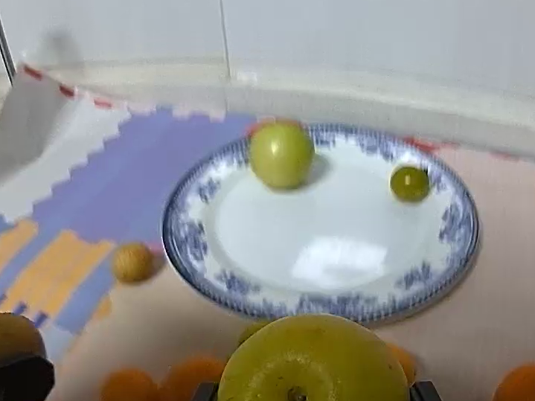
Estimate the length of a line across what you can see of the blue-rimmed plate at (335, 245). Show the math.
Physical size ≈ 21.7 cm
Edge pixels: (165, 213), (477, 231)
Apparent size = √((477 − 165)² + (231 − 213)²) = 313 px
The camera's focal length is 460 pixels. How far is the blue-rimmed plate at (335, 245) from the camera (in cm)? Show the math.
Depth = focal length × physical size / apparent size = 460 × 21.7 / 313 = 31.9 cm
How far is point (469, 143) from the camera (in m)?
0.375
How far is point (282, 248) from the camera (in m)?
0.301
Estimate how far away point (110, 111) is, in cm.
45.4
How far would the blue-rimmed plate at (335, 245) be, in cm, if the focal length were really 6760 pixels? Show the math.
Depth = focal length × physical size / apparent size = 6760 × 21.7 / 313 = 468.7 cm
